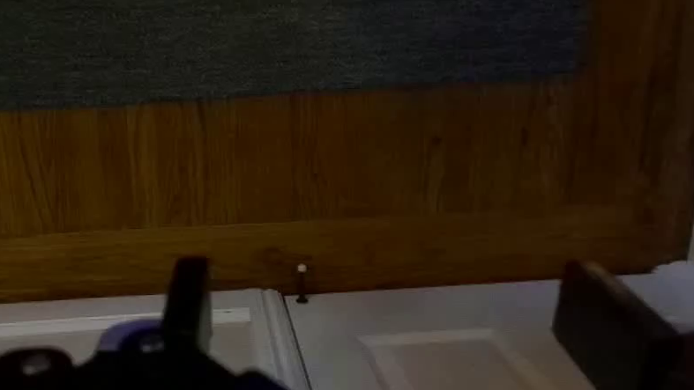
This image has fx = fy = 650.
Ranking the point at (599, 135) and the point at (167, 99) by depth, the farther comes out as the point at (599, 135).
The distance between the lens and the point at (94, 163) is 1.20 meters.
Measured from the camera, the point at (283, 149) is 1.27 meters away.
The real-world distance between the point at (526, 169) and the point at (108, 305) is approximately 0.90 meters.
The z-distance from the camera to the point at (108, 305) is 1.23 meters.
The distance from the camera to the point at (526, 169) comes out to 1.40 meters.
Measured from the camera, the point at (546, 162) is 1.41 meters away.
